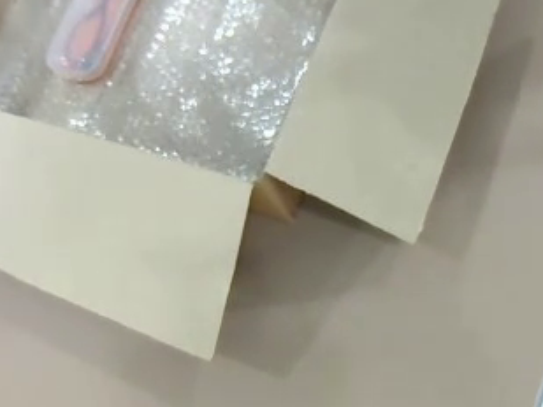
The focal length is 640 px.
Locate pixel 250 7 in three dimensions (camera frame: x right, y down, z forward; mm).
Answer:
(-21, -179, 564)

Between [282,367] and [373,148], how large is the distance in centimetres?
18.1

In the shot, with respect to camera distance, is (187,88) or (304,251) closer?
(304,251)

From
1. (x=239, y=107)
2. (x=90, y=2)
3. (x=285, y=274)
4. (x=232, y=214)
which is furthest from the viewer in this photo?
(x=90, y=2)

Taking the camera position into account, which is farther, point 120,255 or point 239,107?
point 239,107

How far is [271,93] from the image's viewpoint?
1.750 feet

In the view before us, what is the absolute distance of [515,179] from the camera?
1.543 feet

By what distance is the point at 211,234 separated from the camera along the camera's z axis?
0.43 m

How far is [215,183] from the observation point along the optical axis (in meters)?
0.43

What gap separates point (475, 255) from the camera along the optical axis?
1.518ft

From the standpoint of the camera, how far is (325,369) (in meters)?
0.47

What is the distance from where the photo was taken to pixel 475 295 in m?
0.45

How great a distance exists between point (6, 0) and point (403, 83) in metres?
0.41

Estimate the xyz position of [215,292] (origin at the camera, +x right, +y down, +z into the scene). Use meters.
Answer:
(-0.039, 0.060, 0.431)

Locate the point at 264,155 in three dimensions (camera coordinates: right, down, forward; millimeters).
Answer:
(-6, -39, 517)

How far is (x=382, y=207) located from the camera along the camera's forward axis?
429mm

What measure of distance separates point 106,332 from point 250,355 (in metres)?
0.13

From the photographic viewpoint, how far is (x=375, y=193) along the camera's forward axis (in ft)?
1.40

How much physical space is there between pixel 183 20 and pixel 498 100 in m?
0.29

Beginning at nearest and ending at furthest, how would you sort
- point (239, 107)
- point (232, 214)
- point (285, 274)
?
point (232, 214)
point (285, 274)
point (239, 107)

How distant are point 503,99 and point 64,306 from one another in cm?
41.4

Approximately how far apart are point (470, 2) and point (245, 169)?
0.733ft

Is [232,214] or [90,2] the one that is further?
[90,2]
